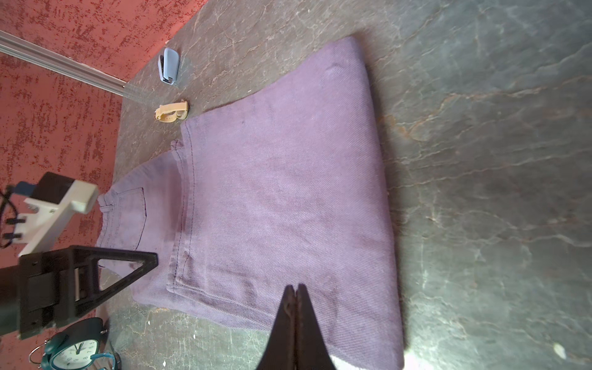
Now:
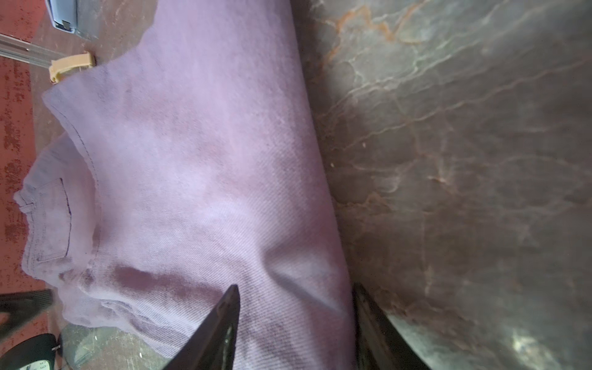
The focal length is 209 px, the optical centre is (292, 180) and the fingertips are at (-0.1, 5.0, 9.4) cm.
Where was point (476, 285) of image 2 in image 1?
[452, 283]
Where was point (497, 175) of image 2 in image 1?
[463, 219]
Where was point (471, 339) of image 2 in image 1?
[449, 317]
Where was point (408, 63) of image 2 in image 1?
[415, 151]
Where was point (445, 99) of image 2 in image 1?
[436, 174]
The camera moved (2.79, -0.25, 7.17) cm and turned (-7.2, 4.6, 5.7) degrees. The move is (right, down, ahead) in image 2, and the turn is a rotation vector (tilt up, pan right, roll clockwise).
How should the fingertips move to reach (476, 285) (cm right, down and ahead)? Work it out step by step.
Match in image 1: (452, 283)
Lens distortion: small, but non-square pixels can throw off triangulation
Depth by eye ≈ 8.0 cm
Right of the camera ≈ 7.0 cm
Down from the camera ≈ 3.8 cm
Offset = (right, down, depth) - fingertips = (7.0, 3.8, 8.0) - (-0.1, 5.0, 9.4) = (7.1, -1.2, -1.4) cm
Would closing now pinch that exact spot? no
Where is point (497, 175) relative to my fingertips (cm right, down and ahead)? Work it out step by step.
Match in image 1: (463, 219)
Lens distortion: small
Without the rotation = (463, 219) rotated by (7.2, -4.6, -5.7) degrees = (437, 176)
Shift in x = 437 - 497 = -60 px
Pixels from centre = 437 - 292 = 145 px
Depth = (focal length * move right - pixels from centre * move ahead) / shift = (209 * 2.79 - 145 * 7.17) / (-60) = (583.11 - 1039.65) / (-60) = -456.54 / (-60) = 7.6 cm
Right of the camera = (x - centre x) * depth / focal length = (497 - 292) * 7.6 / 209 = 7.5 cm
Down from the camera = (y - centre y) * depth / focal length = (175 - 180) * 7.6 / 209 = -0.2 cm
Offset = (right, down, depth) - fingertips = (7.5, -0.2, 7.6) - (-0.1, 5.0, 9.4) = (7.6, -5.2, -1.8) cm
Would closing now pinch that exact spot? no
